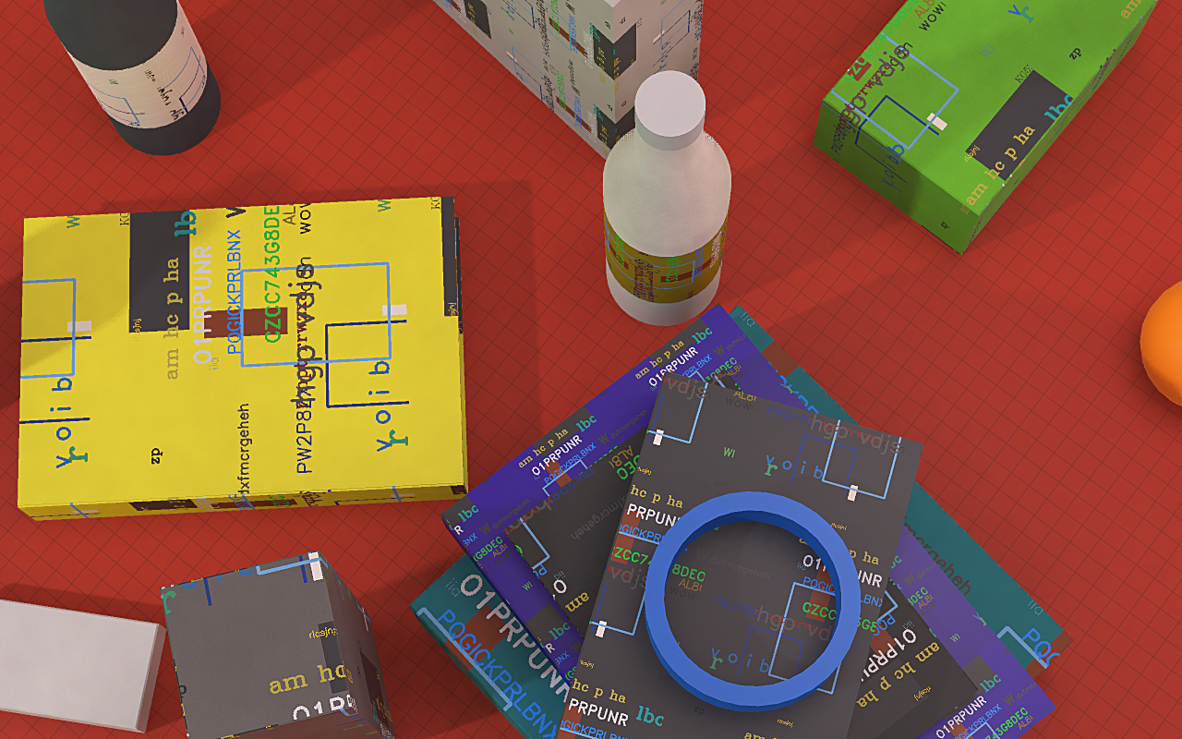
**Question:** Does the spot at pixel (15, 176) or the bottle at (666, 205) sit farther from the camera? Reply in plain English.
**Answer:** Between the spot at pixel (15, 176) and the bottle at (666, 205), the more distant from the lens is the spot at pixel (15, 176).

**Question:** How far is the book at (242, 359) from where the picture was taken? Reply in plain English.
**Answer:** Relative to the camera, the book at (242, 359) sits at a depth of 109.2 cm.

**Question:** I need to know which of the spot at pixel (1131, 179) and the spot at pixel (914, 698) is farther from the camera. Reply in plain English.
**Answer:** For the spot at pixel (1131, 179) versus the spot at pixel (914, 698), the deeper object is the spot at pixel (1131, 179).

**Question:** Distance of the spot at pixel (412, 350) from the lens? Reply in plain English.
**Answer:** The spot at pixel (412, 350) lies at roughly 109.1 cm from the camera.

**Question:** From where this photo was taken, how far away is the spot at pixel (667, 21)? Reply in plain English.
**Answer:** Judging by eye, the spot at pixel (667, 21) is 102.9 cm from the camera.

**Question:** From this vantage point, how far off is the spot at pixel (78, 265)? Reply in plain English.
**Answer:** The spot at pixel (78, 265) has a depth from the camera of 110.7 cm.

